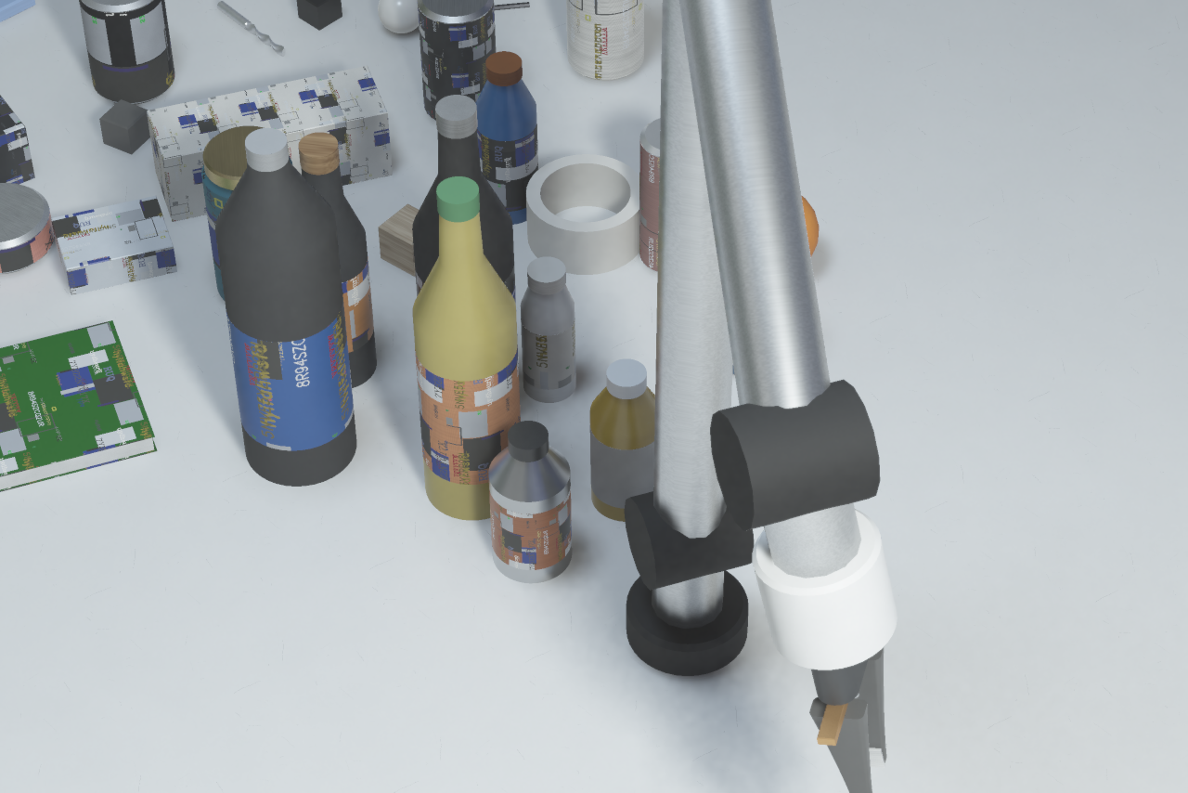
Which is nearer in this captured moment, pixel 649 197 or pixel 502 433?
pixel 502 433

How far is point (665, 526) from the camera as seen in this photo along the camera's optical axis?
201.8 cm

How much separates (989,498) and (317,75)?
70.3 centimetres

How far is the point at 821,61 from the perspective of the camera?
8.577 ft

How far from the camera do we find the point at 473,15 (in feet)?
8.10

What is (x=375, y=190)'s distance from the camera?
2.49 meters

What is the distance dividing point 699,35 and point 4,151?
1018 mm

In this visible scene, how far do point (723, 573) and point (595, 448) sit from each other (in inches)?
6.30

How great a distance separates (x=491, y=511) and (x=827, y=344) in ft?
1.19

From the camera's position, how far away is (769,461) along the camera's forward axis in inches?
61.25

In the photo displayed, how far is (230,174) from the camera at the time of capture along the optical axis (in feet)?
7.49

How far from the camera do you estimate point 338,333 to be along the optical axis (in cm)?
216.4

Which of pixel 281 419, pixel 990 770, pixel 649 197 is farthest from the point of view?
pixel 649 197

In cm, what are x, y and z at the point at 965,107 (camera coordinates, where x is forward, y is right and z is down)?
(256.6, 33.1, -25.7)

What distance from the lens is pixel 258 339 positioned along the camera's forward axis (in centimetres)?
213.6

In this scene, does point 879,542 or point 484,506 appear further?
point 484,506

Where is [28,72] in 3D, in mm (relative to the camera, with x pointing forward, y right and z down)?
(2613, -513, -293)

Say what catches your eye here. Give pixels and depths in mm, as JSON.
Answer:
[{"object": "block", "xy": [125, 126], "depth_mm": 2509}, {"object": "bottle", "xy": [622, 438], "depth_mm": 2149}]
